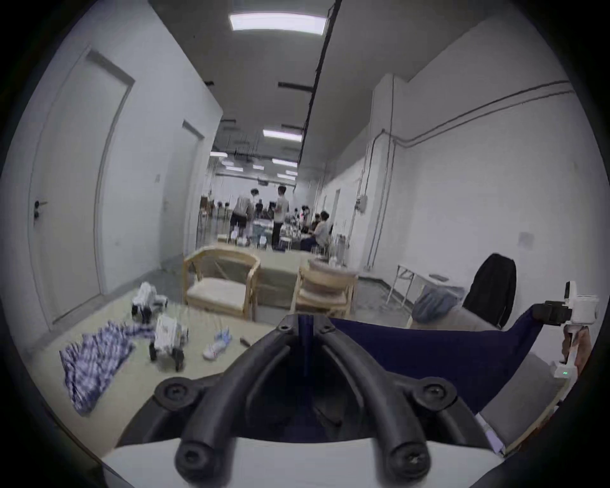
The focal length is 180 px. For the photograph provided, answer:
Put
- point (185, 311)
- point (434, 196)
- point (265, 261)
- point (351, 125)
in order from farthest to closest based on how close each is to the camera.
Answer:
1. point (351, 125)
2. point (434, 196)
3. point (265, 261)
4. point (185, 311)

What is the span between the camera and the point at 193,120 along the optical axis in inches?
84.20

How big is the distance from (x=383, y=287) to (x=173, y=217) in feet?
14.236

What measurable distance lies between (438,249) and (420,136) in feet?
8.026

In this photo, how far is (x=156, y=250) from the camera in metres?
2.126

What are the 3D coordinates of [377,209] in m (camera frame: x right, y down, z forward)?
(1.554, -0.762, 3.636)

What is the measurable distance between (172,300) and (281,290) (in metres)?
1.276

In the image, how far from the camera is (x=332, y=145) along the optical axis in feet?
22.936

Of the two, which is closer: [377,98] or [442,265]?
[442,265]

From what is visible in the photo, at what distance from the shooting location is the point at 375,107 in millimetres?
3749

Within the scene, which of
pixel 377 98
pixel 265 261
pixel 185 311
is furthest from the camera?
pixel 377 98

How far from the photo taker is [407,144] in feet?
10.875

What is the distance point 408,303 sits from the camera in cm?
278.3

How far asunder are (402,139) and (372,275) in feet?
10.626

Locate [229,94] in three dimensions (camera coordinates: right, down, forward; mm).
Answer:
(-2712, -5380, 4622)

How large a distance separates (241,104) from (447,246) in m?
7.735

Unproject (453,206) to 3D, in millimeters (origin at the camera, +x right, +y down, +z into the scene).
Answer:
(2202, -576, 2064)

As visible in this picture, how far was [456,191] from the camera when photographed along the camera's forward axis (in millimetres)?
2005

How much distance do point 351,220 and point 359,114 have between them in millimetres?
3938

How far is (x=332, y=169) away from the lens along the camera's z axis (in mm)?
7336

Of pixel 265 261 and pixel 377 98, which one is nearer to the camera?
pixel 265 261

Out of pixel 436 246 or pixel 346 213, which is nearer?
pixel 436 246

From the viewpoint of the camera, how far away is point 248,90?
4469mm
